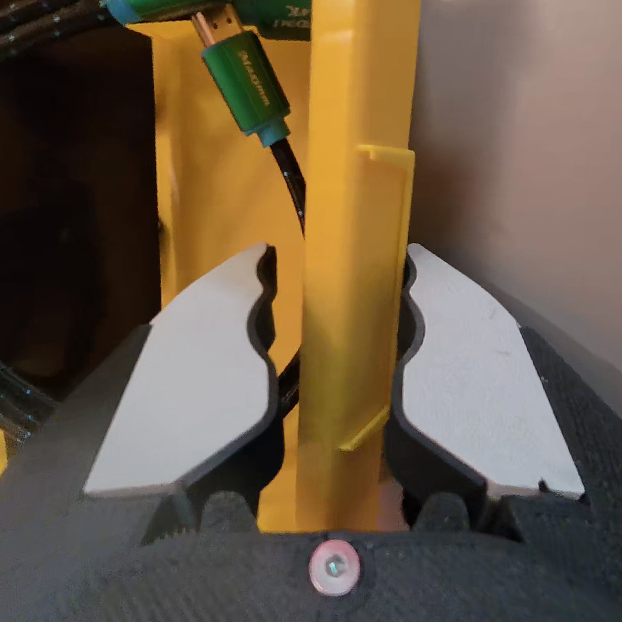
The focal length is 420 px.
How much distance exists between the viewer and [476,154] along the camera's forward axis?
12.2 centimetres

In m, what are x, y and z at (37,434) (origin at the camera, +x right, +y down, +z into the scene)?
(-0.044, 0.019, 0.074)

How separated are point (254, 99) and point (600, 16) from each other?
0.299ft

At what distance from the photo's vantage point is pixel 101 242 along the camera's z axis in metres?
0.202

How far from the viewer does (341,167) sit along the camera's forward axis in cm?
9.4

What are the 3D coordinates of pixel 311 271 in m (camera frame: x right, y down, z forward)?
(0.001, -0.011, 0.107)

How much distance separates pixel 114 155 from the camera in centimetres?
19.5

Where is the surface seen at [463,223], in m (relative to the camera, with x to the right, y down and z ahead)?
(0.049, -0.029, 0.130)

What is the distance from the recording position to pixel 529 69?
10.8cm

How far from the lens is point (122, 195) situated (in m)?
0.203

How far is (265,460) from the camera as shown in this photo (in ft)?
0.252

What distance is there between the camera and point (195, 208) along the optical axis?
0.692 feet

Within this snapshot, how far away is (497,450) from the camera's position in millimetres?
68
